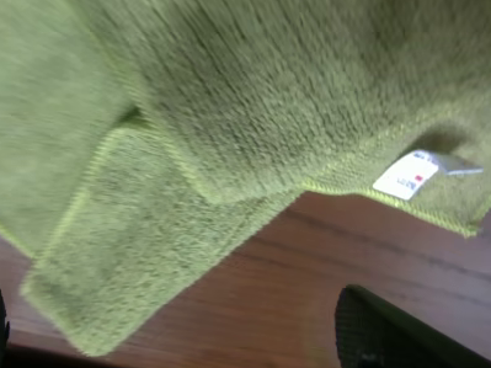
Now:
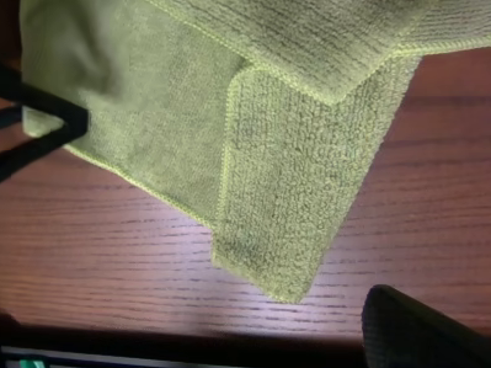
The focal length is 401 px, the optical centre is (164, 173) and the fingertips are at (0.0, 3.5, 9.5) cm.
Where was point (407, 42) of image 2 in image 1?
[310, 181]
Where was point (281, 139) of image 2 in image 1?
[146, 206]
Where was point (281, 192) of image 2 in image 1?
[125, 261]
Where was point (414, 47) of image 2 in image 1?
[312, 185]
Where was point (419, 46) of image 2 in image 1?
[316, 185]
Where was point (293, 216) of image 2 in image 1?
[130, 289]
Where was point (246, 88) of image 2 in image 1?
[130, 138]
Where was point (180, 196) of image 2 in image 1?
[2, 216]
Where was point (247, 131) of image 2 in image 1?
[112, 184]
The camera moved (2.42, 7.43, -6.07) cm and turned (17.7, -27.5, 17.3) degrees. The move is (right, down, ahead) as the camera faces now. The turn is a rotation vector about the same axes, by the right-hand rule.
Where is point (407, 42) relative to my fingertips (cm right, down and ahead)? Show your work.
Match in image 1: (310, 181)
Lens distortion: small
Corrected for the turn = (310, 181) rotated by (-17.7, 27.5, -17.3) degrees = (632, 236)
Disparity in x = 632 - 407 = 225 px
Pixels from centre = 632 - 164 = 468 px
Depth = (focal length * move right - pixels from centre * move ahead) / disparity = (401 * 2.42 - 468 * (-6.07)) / 225 = (970.42 - (-2840.76)) / 225 = 3811.18 / 225 = 16.9 cm
Right of the camera ~ 10.4 cm
Down from the camera ~ -5.6 cm
From the fingertips = (right, down, depth) - fingertips = (10.4, -5.6, 16.9) - (0.0, 3.5, 9.5) = (10.4, -9.1, 7.4) cm
Between the fingers? no
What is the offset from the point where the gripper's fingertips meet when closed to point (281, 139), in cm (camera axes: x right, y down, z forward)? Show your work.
Match in image 1: (146, 206)
Lens distortion: small
Corrected for the turn = (146, 206) rotated by (-17.7, 27.5, -17.3) degrees = (392, 322)
Disparity in y = 322 - 139 = 183 px
Pixels from centre = 322 - 173 = 149 px
Depth = (focal length * move down - pixels from centre * move ahead) / disparity = (401 * 7.43 - 149 * (-6.07)) / 183 = (2979.43 - (-904.43)) / 183 = 3883.86 / 183 = 21.2 cm
Right of the camera = (x - centre x) * depth / focal length = (281 - 164) * 21.2 / 401 = 6.2 cm
Down from the camera = (y - centre y) * depth / focal length = (139 - 173) * 21.2 / 401 = -1.8 cm
From the fingertips = (right, down, depth) - fingertips = (6.2, -1.8, 21.2) - (0.0, 3.5, 9.5) = (6.2, -5.3, 11.7) cm
Between the fingers? no
